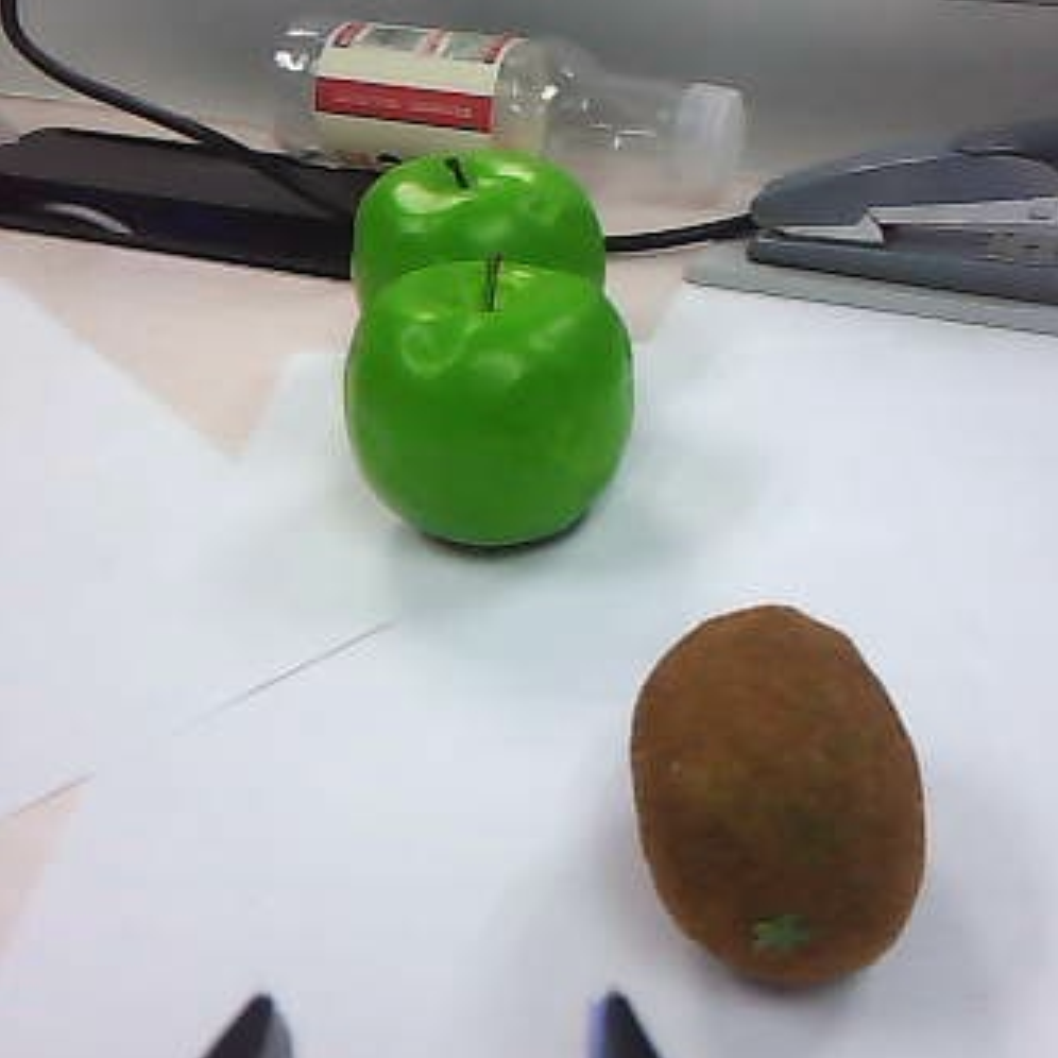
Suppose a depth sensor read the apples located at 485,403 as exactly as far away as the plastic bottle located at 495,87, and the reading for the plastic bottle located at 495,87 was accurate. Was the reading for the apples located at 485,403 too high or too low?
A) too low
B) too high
B
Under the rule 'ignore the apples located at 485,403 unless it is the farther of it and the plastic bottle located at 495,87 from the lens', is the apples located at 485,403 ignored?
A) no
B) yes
B
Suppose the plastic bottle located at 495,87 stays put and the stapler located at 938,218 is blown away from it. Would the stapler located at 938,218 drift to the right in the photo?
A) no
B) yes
B
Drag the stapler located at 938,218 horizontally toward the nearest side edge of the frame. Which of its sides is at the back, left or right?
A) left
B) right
A
